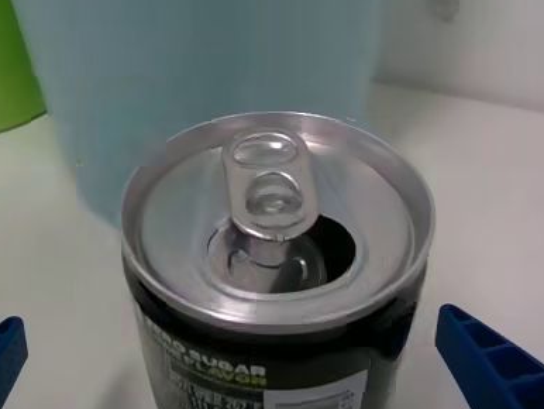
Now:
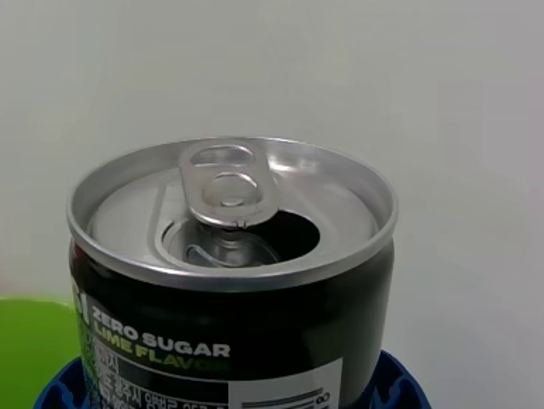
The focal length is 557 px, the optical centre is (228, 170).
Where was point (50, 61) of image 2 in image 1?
out of view
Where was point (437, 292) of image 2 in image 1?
out of view
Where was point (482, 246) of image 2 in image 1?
out of view
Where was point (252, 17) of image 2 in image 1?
out of view
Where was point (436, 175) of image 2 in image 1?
out of view
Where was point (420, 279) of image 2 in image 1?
out of view
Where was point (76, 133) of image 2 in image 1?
out of view
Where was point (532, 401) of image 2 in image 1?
out of view
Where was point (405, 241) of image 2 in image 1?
out of view
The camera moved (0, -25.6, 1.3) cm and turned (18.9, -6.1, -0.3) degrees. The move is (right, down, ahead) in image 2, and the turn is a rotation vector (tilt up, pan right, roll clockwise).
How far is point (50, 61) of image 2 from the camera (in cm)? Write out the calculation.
Same point in image 1: out of view, so can't triangulate
Depth ≈ 31.0 cm
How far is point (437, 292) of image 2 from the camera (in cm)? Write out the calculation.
Same point in image 1: out of view, so can't triangulate
Depth ≈ 23.0 cm
